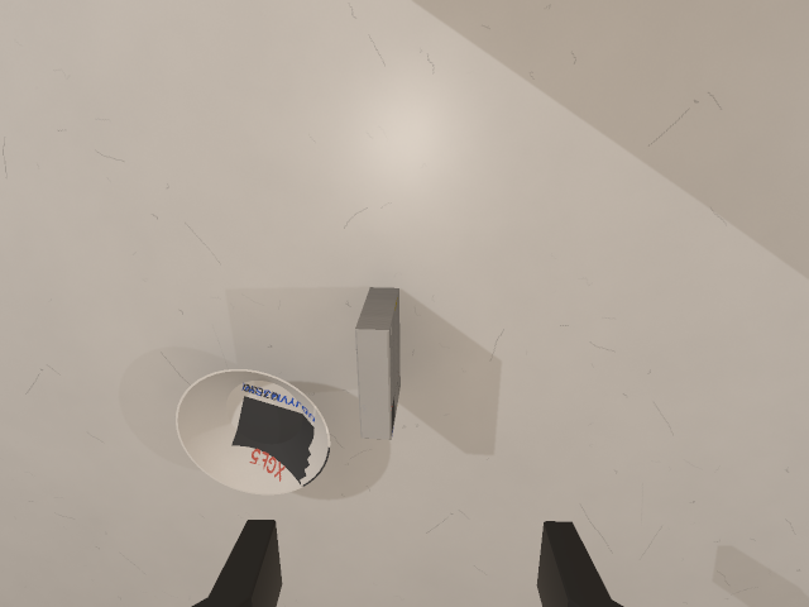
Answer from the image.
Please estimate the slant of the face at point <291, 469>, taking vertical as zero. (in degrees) around 44°
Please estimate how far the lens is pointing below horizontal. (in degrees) around 64°
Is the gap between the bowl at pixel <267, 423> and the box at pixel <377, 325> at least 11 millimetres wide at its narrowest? yes
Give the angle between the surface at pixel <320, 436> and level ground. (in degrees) around 48°
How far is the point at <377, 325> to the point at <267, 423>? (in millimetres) around 111 millimetres
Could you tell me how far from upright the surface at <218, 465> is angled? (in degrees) around 42°
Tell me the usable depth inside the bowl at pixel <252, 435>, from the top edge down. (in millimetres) around 19 millimetres
